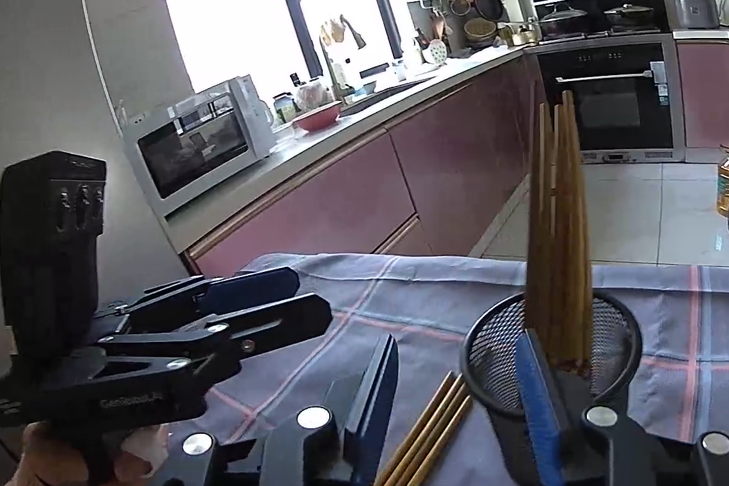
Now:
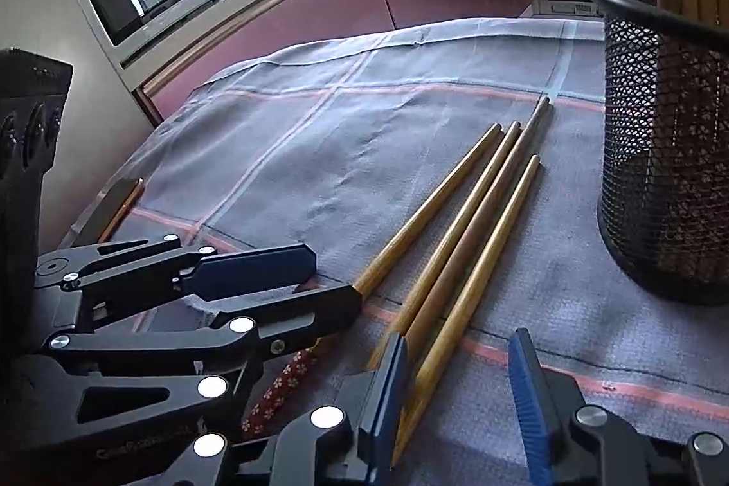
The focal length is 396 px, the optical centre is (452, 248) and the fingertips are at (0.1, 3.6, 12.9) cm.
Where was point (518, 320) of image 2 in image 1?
out of view
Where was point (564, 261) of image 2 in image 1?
[474, 468]
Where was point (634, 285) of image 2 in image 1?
[514, 483]
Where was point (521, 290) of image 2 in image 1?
[446, 481]
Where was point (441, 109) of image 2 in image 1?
[420, 351]
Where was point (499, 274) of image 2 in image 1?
[434, 472]
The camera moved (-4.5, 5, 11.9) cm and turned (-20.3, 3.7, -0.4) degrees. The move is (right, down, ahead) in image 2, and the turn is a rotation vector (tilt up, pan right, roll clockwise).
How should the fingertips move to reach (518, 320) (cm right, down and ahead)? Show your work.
Match in image 1: out of view, so can't triangulate
Depth ≈ 13.5 cm
Right of the camera = (x − centre x) × depth / focal length = (518 − 452) × 13.5 / 396 = 2.2 cm
Down from the camera = (y − centre y) × depth / focal length = (320 − 248) × 13.5 / 396 = 2.5 cm
From the fingertips = (right, down, depth) − fingertips = (2.2, 2.5, 13.5) − (0.1, 3.6, 12.9) = (2.1, -1.1, 0.6) cm
Between the fingers? maybe
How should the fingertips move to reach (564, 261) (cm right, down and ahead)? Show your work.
Match in image 1: (474, 468)
Lens distortion: large, but it has little effect on this depth
Without the rotation = (474, 468) rotated by (20.3, -3.7, 0.4) degrees = (446, 309)
Shift in x = 446 − 564 = -118 px
Pixels from centre = 446 − 452 = -6 px
Depth = (focal length × move right − pixels from centre × move ahead) / shift = (396 × (-4.5) − (-6) × 11.9) / (-118) = (-1782 − (-71.4)) / (-118) = -1710.6 / (-118) = 14.5 cm
Right of the camera = (x − centre x) × depth / focal length = (564 − 452) × 14.5 / 396 = 4.1 cm
Down from the camera = (y − centre y) × depth / focal length = (261 − 248) × 14.5 / 396 = 0.5 cm
From the fingertips = (right, down, depth) − fingertips = (4.1, 0.5, 14.5) − (0.1, 3.6, 12.9) = (4.0, -3.1, 1.6) cm
Between the fingers? no
